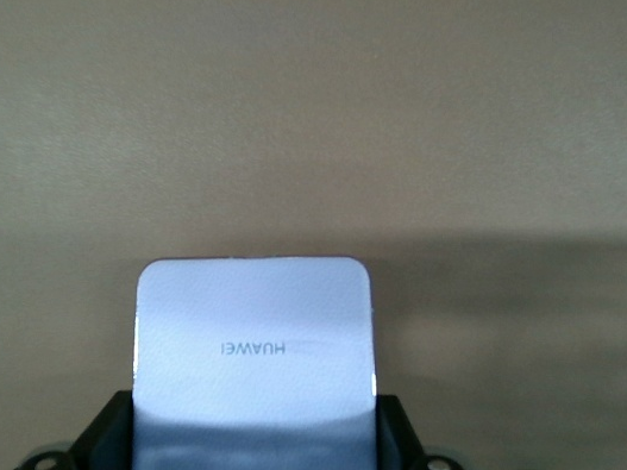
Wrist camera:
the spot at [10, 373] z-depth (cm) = 17.3
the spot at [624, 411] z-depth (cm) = 18.0
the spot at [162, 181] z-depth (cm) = 17.0
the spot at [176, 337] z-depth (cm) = 14.1
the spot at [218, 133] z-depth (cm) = 16.9
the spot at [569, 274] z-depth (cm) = 17.6
